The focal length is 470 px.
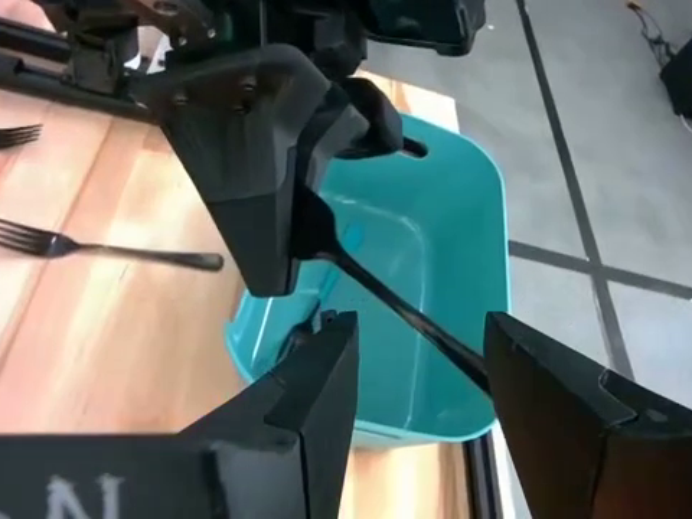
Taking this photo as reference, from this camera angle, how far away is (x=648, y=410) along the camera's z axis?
2.42 inches

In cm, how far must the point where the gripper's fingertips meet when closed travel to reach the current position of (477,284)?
29.7

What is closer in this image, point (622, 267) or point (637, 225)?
point (622, 267)

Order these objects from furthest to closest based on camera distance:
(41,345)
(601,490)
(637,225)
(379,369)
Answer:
(637,225) > (379,369) > (41,345) > (601,490)

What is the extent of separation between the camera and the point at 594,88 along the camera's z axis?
8.885ft

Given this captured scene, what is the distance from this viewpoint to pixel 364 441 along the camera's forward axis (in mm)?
334

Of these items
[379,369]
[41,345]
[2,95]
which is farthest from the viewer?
[2,95]

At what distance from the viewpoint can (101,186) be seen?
0.44m

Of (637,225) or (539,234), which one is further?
(637,225)

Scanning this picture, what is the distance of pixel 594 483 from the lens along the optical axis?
6.4 cm

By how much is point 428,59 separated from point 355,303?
86.12 inches

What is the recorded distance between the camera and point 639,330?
1.74 m

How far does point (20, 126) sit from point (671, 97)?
144.55 inches

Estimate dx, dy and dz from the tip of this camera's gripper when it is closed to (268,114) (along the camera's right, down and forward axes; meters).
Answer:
(-0.045, -0.065, 0.045)

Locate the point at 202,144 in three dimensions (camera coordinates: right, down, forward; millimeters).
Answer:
(-48, -39, 163)

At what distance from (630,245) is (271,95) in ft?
7.44

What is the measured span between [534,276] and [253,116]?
1.74 m

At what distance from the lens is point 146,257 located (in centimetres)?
41.3

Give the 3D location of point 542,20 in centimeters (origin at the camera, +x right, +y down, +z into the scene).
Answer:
(131.0, -158.9, 299.5)

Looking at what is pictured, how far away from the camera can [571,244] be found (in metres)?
1.89

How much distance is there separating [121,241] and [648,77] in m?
3.68

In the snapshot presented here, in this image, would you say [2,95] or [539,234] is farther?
[539,234]

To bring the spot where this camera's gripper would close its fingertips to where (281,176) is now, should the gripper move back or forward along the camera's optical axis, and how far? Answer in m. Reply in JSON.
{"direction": "forward", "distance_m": 0.051}

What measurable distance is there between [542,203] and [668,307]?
679mm

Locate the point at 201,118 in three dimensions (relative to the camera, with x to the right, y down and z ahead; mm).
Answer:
(-48, -47, 162)

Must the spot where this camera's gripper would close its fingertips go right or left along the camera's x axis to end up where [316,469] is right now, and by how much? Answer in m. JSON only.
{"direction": "left", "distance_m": 0.024}

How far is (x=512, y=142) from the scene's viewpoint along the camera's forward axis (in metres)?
2.16
